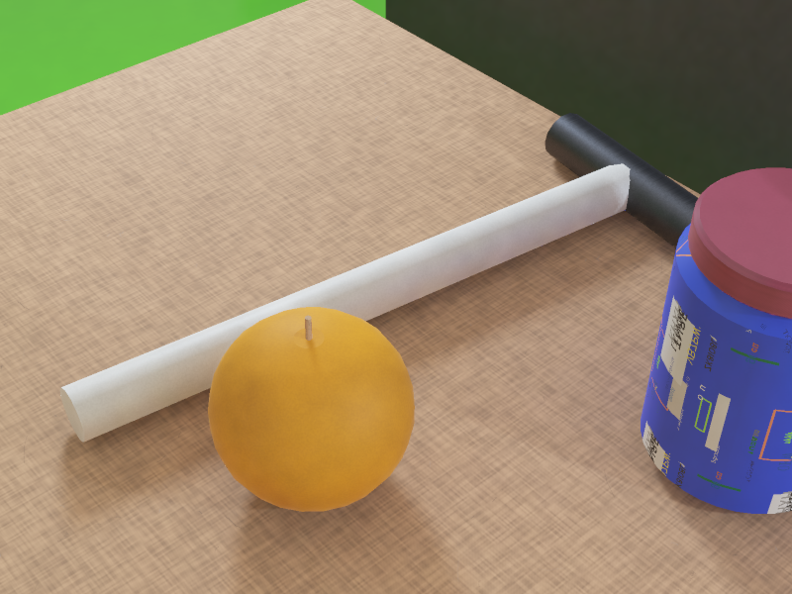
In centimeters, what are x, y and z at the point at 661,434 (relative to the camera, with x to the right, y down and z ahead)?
(10.7, 5.5, 48.7)

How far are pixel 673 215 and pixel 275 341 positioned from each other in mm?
245

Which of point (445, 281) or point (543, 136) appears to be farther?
point (543, 136)

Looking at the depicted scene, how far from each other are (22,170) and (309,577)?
32.0 cm

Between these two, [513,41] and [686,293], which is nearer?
[686,293]

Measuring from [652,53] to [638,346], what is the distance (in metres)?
0.229

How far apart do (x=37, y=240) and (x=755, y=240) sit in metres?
0.363

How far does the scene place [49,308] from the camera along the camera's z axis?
1.891 ft

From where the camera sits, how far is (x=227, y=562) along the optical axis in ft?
1.525

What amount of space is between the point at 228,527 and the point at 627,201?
10.88 inches

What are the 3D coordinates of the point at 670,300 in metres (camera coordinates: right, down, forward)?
(0.105, 0.001, 0.461)

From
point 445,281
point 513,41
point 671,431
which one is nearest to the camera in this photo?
point 671,431

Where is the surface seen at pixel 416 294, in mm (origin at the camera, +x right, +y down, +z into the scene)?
(10, -1, 570)

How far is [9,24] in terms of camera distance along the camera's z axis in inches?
83.61

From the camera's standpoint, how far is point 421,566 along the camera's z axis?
46.5 cm

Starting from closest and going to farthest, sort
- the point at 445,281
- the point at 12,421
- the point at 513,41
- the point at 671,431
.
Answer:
the point at 671,431
the point at 12,421
the point at 445,281
the point at 513,41

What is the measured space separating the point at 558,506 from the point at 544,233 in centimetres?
16.3

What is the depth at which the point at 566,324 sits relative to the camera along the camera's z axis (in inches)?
22.55

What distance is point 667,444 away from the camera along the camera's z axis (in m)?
0.484

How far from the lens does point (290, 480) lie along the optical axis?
1.458ft

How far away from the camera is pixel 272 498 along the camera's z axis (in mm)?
456

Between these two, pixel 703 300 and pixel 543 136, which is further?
pixel 543 136

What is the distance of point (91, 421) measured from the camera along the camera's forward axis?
1.631 feet
